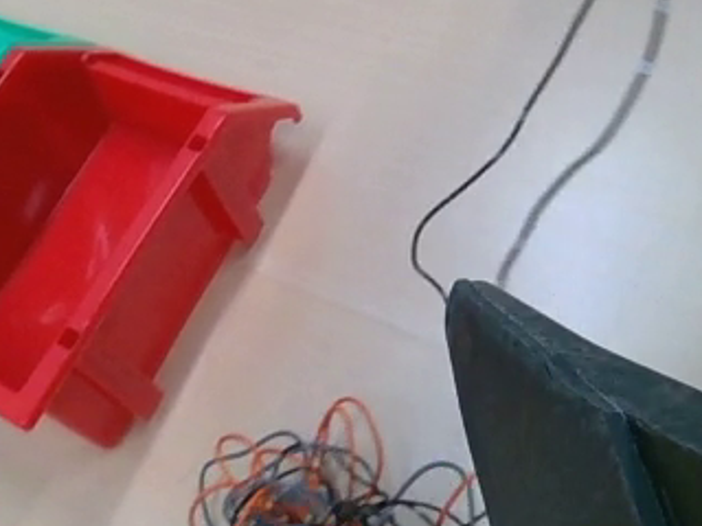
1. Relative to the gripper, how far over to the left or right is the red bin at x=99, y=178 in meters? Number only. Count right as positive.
-0.068
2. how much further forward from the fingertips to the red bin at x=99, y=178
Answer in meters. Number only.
0.205
